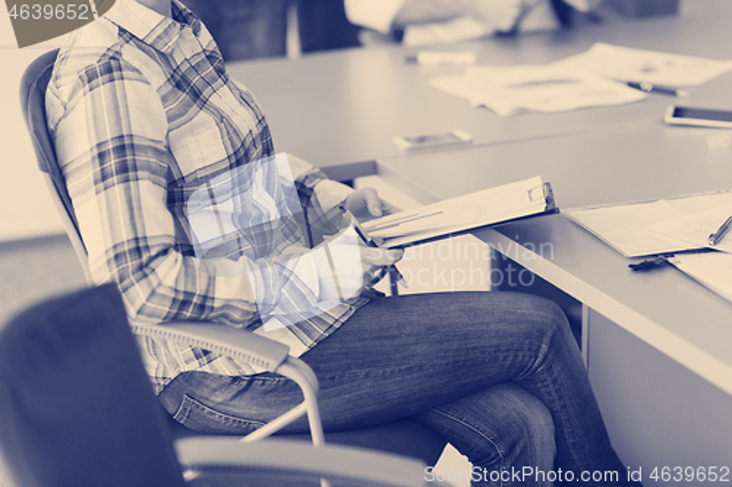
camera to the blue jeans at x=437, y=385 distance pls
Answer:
136 centimetres
